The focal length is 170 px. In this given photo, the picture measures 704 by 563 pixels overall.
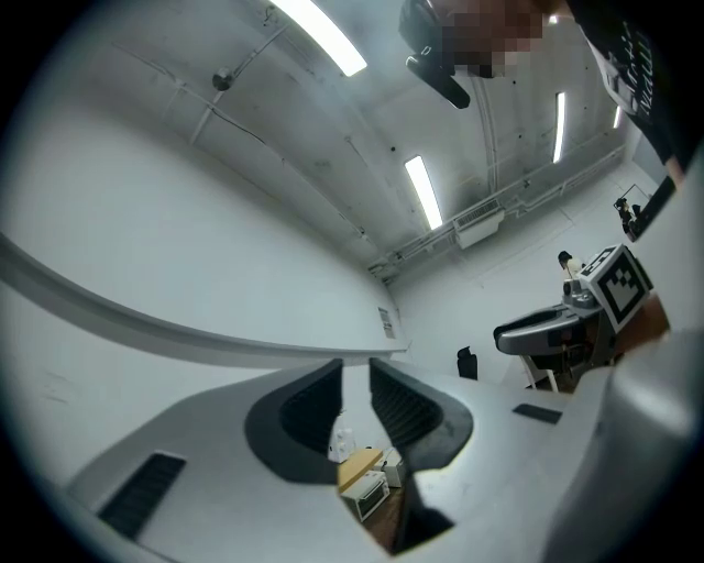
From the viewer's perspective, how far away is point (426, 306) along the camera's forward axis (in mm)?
3330

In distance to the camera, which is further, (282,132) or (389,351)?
(389,351)

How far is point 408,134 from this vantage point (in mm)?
1674

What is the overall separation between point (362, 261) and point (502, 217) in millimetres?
2884

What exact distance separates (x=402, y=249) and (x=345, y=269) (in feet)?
3.794

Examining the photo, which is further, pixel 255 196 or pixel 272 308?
pixel 255 196

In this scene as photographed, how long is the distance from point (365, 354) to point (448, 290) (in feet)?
7.255

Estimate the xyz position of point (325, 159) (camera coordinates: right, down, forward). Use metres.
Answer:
(-0.360, -1.448, 1.742)

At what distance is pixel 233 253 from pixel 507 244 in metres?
4.452

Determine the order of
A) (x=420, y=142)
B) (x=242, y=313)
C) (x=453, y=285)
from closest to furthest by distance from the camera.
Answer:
1. (x=242, y=313)
2. (x=420, y=142)
3. (x=453, y=285)

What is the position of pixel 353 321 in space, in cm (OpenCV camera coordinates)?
(-1.4, 52.2, 200.2)

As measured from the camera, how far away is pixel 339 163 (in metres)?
1.817

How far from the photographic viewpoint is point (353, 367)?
1810 mm

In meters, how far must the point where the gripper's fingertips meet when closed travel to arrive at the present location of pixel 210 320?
1.038

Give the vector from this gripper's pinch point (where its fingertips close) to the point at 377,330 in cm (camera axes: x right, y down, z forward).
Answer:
(34.1, 72.3, 232.9)

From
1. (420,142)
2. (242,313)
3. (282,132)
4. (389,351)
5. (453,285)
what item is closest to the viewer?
(242,313)

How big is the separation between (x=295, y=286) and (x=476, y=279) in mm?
3342

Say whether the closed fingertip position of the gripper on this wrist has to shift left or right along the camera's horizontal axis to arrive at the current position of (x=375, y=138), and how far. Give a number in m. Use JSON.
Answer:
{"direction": "right", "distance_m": 0.245}

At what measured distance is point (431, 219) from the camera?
2.243m

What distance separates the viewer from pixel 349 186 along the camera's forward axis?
2.104 meters

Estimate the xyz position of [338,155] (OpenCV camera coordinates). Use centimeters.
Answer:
(-20.0, -150.3, 173.6)

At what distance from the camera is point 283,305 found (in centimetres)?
124.9

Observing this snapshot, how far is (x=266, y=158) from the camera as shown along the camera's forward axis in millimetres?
1396

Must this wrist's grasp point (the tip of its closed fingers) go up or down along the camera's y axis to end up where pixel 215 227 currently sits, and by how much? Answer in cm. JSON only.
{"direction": "up", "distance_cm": 44.2}

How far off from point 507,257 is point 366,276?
294.7 centimetres

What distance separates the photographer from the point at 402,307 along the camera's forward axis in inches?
142.76

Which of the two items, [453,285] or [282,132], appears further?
[453,285]
